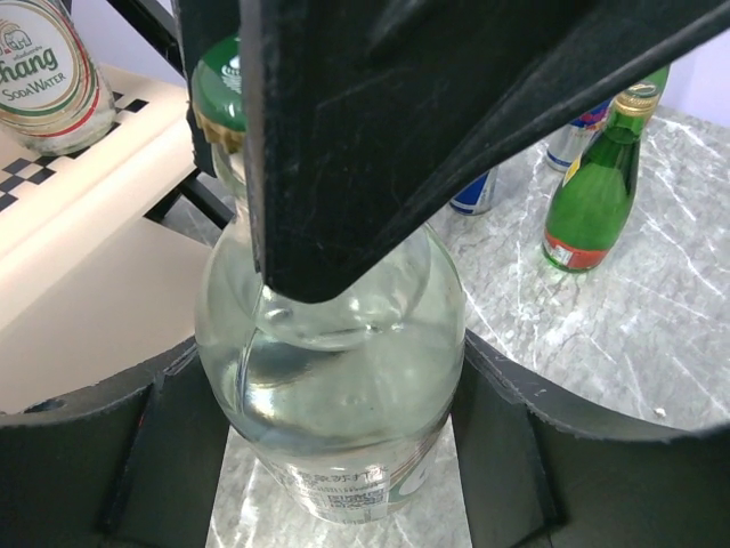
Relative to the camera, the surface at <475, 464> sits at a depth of 107 millimetres.
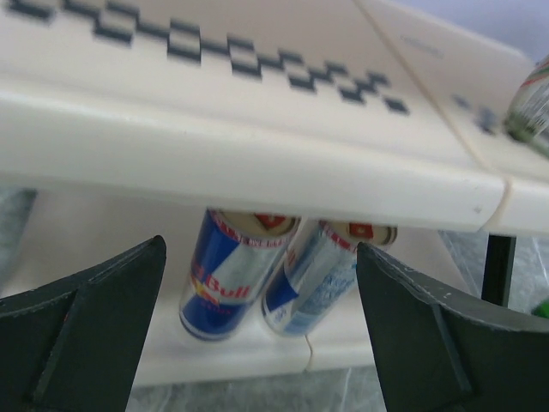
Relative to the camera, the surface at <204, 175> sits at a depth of 100 millimetres.
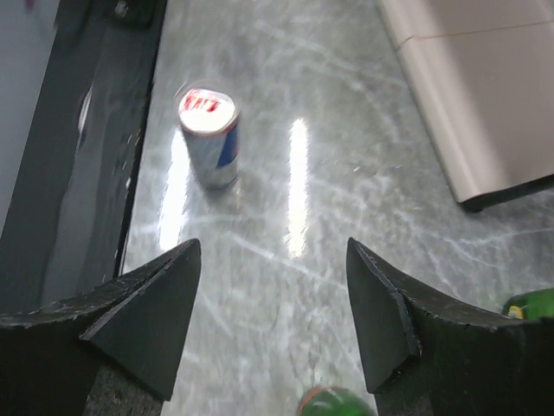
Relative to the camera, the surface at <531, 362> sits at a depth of 40 millimetres.
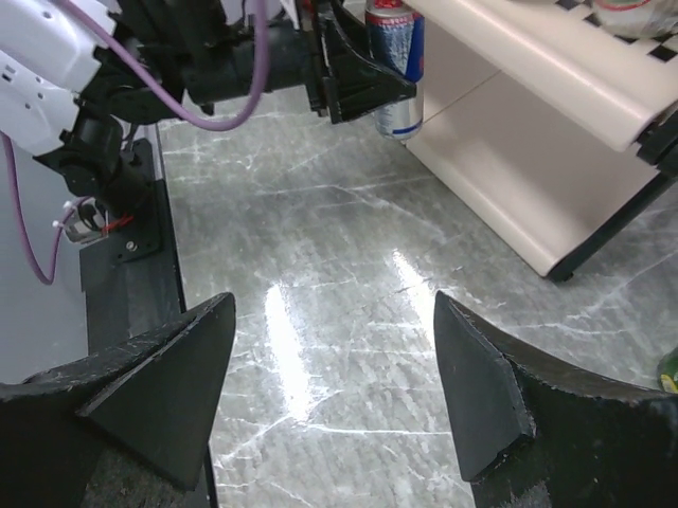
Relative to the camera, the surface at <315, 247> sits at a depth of 497 millimetres.
